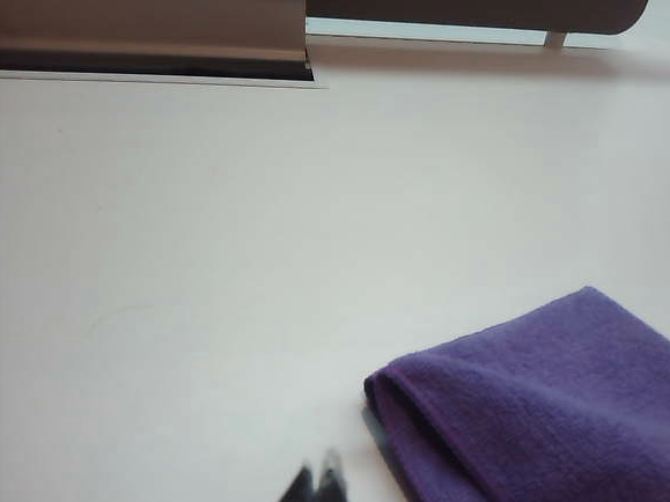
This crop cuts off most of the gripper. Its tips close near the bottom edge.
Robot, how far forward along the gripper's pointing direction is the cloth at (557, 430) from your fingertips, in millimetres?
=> 78
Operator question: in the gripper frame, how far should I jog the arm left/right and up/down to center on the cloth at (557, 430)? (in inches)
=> 3.1 right, 2.5 down
